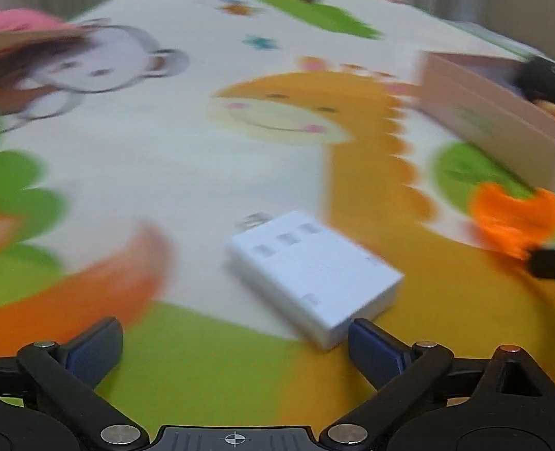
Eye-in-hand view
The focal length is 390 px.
How far is the white adapter at (x=314, y=276) from where the picture was taken in inches? Tell me briefly.
6.8 in.
Report the depth value at the play mat at (x=139, y=177). Report lengths in inches. Tell me briefly.
Close to 10.7 in.
Point (x=24, y=44) is further than point (x=110, y=357) by how much in inches? Tell me briefly.
It's 9.1 in farther away.
When you look at this picture and think about how far things are from the camera, which would you say is nearer, point (x=398, y=293) or point (x=469, y=212)? Tell me briefly.
That would be point (x=398, y=293).
Could you estimate how far point (x=528, y=134) is from the camera in inches? Tell me briefly.
Its depth is about 10.9 in.
